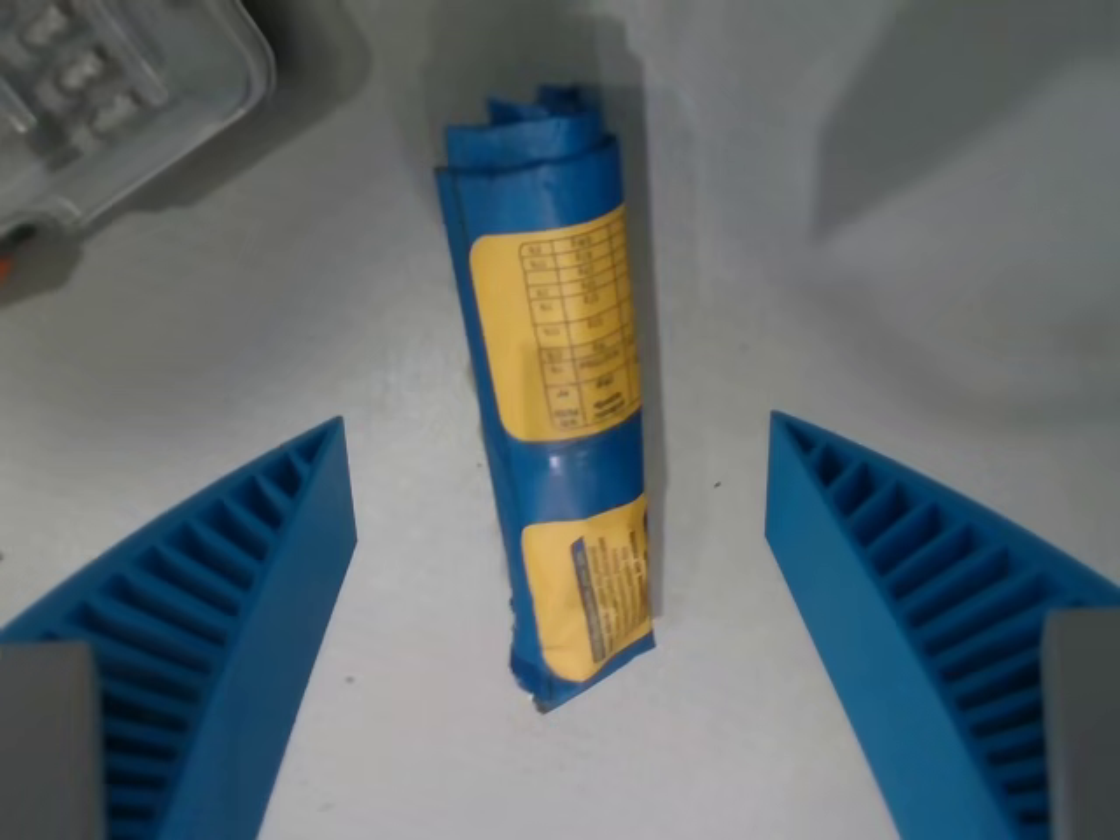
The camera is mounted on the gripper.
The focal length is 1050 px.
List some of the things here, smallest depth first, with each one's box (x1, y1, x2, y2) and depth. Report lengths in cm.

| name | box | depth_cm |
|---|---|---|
| blue rolled plastic packet | [438, 88, 654, 710] | 21.6 |
| clear plastic case | [0, 0, 275, 243] | 21.7 |

